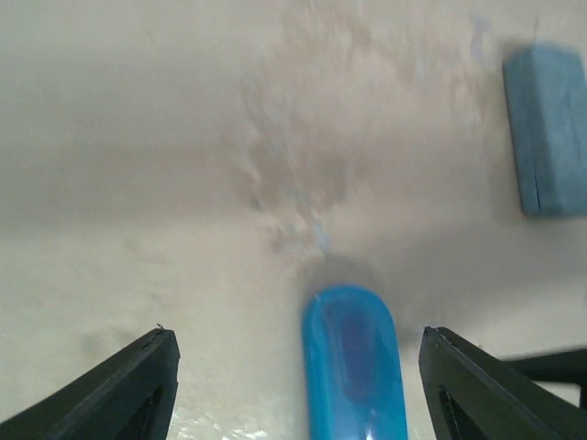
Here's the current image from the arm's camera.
[request] Estimate depth: the spot at pixel <561, 235>. Round it.
[reply] about 34 cm
[request] Distance of the spot at pixel <457, 247> from the lens? Round it.
[reply] about 30 cm
[request] Compute the depth of the spot at pixel <252, 23> in camera coordinates. Round it.
[reply] about 27 cm
